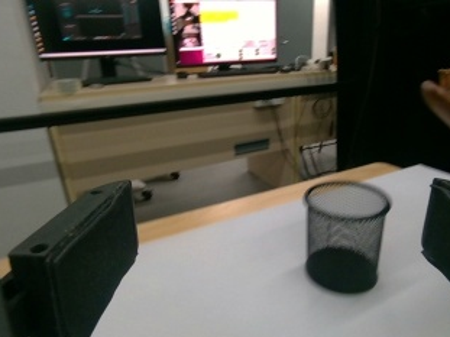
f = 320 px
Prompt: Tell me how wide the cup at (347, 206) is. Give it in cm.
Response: 7.3 centimetres.

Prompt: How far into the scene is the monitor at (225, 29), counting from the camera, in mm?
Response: 1752 millimetres.

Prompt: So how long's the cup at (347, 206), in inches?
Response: 4.8 inches.

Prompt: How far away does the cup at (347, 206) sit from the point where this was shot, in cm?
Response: 36.8 centimetres.

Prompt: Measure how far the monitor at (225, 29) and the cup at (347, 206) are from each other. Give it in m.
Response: 1.637 metres.

